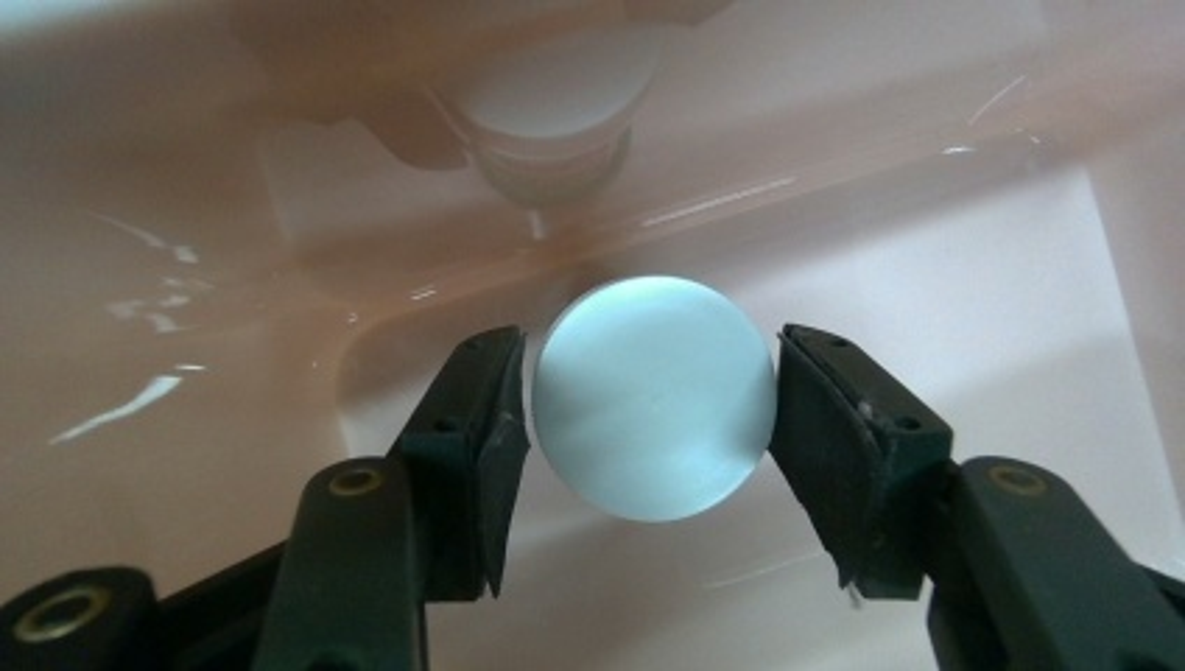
The pale blue ball at (655,401) is approximately 1.3 inches in width.
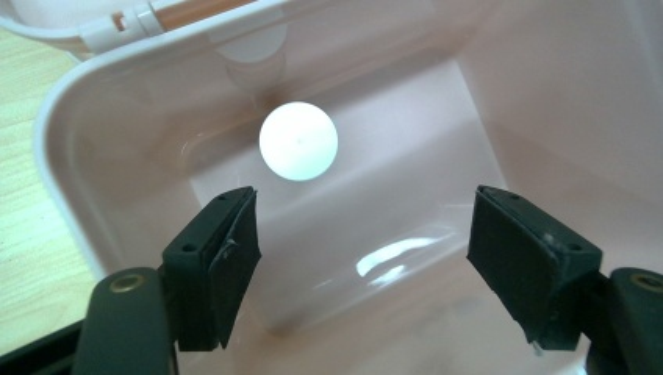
The white cap at (299,141) is approximately 1.6 inches in width.
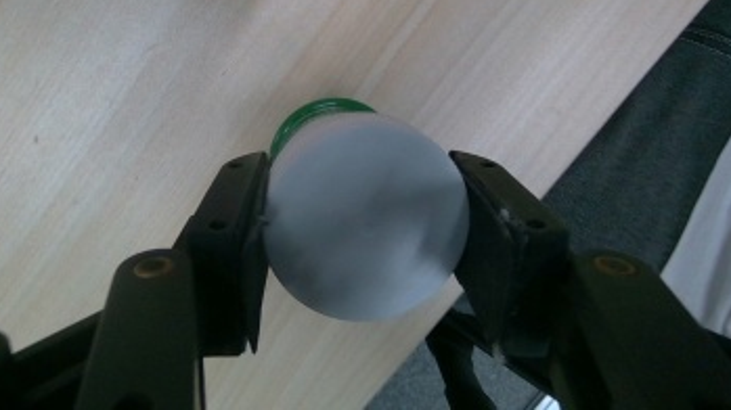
The small jar at (365,214) is approximately 1.5 inches in width.
